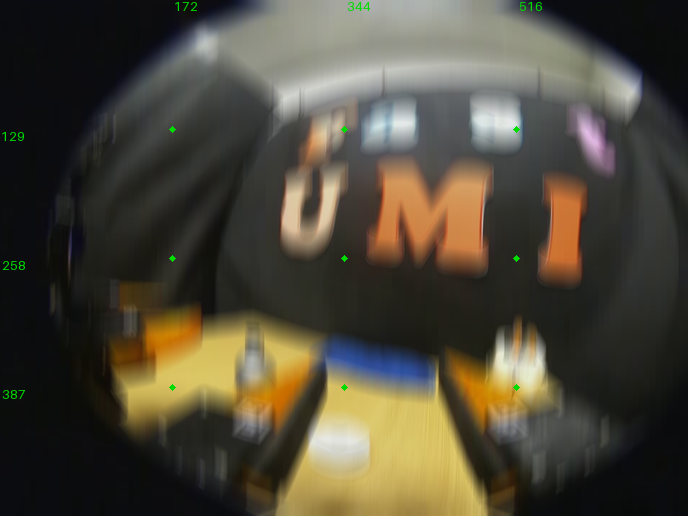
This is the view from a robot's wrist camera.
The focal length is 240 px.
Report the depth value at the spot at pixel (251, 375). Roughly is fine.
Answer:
Roughly 23cm.
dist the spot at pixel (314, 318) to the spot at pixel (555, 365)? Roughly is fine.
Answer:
That's roughly 82cm.
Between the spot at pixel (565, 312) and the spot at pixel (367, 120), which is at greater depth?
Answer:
The spot at pixel (367, 120) is the more distant one.
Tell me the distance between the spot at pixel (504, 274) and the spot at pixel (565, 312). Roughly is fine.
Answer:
Roughly 24cm.
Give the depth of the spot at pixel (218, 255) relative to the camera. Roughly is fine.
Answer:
Estimated at 104cm.
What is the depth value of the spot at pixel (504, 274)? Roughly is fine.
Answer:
Around 48cm.
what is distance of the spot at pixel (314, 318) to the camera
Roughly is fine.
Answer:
Close to 77cm.
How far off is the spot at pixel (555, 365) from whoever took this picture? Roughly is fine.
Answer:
Depth: 37cm.
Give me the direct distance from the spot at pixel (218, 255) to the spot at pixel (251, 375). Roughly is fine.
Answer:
Close to 98cm.
